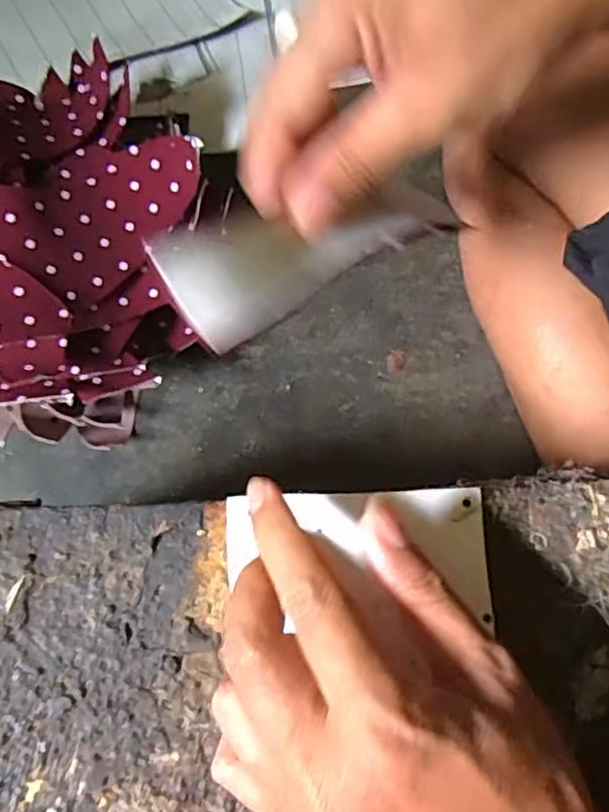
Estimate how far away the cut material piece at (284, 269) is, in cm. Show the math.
Endpoints: (181, 318), (422, 190)
Actual span ≈ 10.9 cm
Span in pixels = √((422 − 181)² + (318 − 190)²) = 273 px
Focal length ≈ 670 px
Distance = focal length × actual span / span in pixels = 670 × 10.9 / 273 = 26.8 cm
